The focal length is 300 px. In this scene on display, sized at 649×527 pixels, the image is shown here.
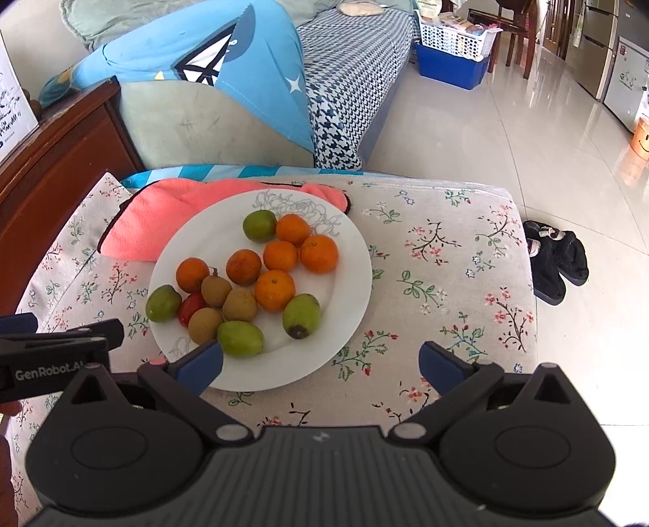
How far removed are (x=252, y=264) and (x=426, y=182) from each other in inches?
9.06

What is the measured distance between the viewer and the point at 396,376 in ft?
0.701

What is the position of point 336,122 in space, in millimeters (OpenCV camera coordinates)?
(27, -234, 429)

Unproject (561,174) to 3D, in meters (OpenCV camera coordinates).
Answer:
(0.933, -0.380, 0.840)

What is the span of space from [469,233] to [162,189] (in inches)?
14.23

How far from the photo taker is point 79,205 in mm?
337

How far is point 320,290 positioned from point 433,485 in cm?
21.6

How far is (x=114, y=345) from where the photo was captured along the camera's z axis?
15.7cm

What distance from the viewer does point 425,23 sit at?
1.090 meters

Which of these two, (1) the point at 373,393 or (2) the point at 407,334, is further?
(2) the point at 407,334

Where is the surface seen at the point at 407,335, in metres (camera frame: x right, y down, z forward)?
(0.070, 0.050, 0.232)

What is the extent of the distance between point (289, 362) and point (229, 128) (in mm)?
316

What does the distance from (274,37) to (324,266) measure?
261mm

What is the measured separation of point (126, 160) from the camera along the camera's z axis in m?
0.421

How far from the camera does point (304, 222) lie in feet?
0.874

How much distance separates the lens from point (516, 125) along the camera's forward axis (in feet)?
3.402

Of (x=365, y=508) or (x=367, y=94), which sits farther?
(x=367, y=94)

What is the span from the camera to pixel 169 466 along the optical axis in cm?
4.2

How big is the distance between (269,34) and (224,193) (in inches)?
7.58

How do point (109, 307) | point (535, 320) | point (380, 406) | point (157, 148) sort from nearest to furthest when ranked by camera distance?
point (380, 406) → point (535, 320) → point (109, 307) → point (157, 148)

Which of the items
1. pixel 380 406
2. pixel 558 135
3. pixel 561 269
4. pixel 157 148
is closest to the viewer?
pixel 380 406

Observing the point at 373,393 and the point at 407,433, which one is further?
the point at 373,393

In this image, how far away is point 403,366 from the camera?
0.217 meters
